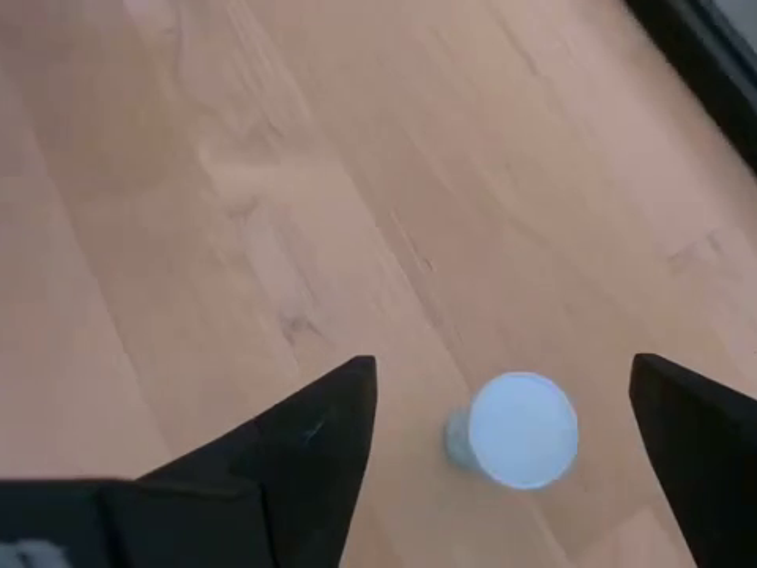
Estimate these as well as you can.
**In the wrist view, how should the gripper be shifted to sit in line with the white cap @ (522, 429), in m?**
Right by 0.004 meters, down by 0.010 meters.

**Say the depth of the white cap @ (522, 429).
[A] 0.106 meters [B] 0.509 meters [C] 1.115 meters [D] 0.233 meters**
A

